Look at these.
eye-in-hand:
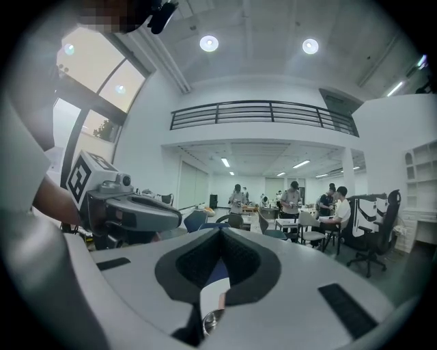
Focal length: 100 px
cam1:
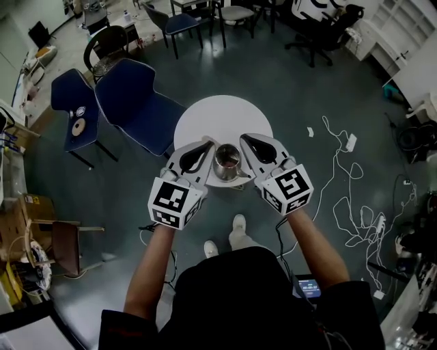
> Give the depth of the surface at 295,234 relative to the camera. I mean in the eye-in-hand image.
Roughly 2.09 m
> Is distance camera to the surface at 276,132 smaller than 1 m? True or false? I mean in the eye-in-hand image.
False
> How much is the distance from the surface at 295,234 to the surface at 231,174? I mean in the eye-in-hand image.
Roughly 5.67 m
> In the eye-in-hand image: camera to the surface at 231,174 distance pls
Roughly 7.43 m
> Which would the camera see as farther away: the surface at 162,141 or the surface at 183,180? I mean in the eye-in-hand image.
The surface at 183,180
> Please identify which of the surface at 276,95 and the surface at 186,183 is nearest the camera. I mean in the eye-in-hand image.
The surface at 276,95
